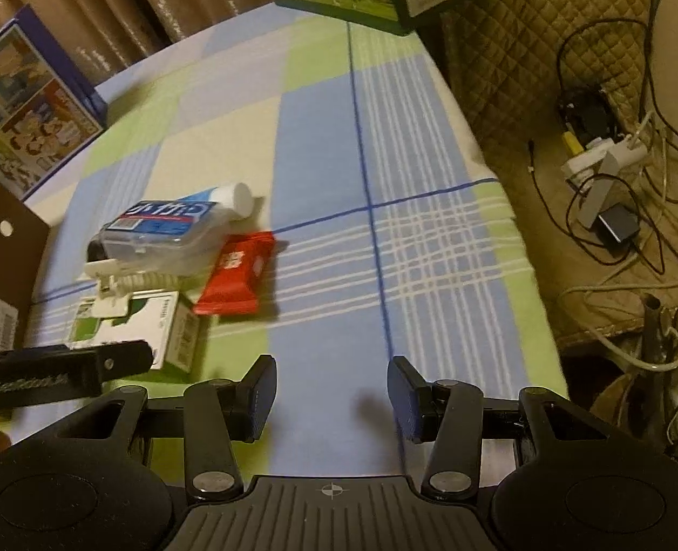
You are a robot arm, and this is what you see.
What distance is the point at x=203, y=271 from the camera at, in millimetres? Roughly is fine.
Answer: 262
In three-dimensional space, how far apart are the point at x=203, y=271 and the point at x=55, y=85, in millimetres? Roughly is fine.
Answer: 390
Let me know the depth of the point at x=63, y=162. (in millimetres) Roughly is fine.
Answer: 476
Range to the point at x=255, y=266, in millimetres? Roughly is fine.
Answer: 264
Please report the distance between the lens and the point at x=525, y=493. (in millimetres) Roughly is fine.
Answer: 52
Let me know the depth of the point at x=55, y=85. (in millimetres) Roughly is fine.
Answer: 387
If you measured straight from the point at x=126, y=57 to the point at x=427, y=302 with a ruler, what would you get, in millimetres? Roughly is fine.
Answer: 1692
